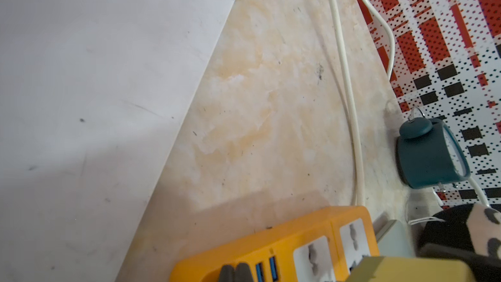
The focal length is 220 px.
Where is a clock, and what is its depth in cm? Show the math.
Position in the image: (430, 158)
Edges: (425, 117), (436, 184)
Size in the image = √((436 - 425)² + (184 - 117)²) = 68 px
Real size ≈ 8.5 cm
Depth = focal length × real size / size in the image = 220 × 8.5 / 68 = 27.5 cm
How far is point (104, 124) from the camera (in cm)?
9.5
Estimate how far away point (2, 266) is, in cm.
7.1
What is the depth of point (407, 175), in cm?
30.1
